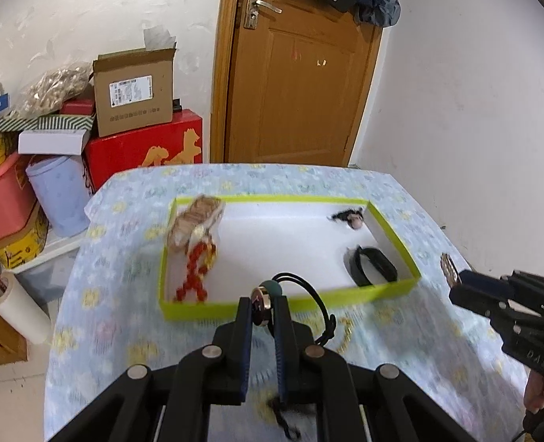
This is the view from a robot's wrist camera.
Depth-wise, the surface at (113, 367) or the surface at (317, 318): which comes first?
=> the surface at (113, 367)
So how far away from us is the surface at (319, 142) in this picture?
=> 1.299 meters
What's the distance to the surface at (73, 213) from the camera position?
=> 0.553 meters
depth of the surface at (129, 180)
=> 0.370 meters
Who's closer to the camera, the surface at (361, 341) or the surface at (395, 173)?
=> the surface at (361, 341)
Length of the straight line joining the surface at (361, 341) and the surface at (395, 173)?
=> 1.357 meters
